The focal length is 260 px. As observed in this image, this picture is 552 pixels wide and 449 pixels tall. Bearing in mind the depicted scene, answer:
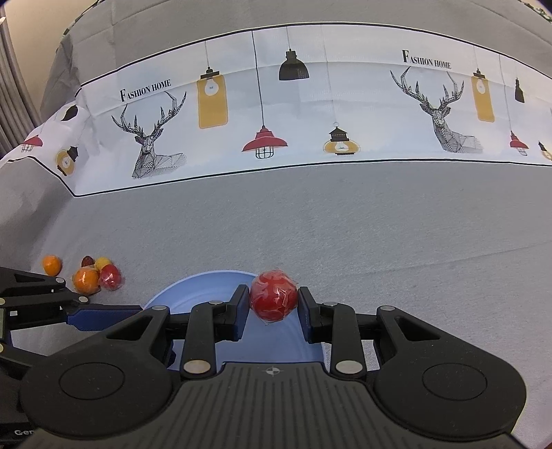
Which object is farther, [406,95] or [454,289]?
[406,95]

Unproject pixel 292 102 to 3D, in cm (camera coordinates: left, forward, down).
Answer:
(-3.5, 44.6, -24.4)

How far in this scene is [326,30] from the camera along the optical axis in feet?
1.265

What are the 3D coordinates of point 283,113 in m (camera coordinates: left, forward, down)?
(-0.016, 0.453, -0.223)

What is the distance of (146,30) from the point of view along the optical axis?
380mm

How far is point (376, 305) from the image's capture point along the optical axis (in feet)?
0.796

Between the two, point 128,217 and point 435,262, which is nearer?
point 435,262

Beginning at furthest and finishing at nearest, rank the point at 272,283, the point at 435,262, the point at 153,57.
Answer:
the point at 153,57
the point at 435,262
the point at 272,283

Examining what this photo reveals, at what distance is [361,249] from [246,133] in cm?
30.7

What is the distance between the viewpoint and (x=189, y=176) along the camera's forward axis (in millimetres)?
434

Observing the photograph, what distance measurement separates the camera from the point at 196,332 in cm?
7.5

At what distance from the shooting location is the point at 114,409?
35 mm

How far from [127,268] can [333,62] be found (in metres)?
0.502

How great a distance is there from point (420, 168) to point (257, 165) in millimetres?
279

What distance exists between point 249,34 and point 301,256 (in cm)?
43.5

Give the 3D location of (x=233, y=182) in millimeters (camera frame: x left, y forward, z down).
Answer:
(65, 404, -78)

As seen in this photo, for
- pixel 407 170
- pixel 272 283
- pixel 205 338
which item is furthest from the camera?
pixel 407 170

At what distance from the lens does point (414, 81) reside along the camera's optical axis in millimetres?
409

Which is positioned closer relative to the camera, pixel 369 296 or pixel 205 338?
pixel 205 338

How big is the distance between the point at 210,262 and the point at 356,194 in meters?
0.217

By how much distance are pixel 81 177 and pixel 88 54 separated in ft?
1.007

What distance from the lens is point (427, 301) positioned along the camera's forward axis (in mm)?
234

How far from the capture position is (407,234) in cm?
29.5
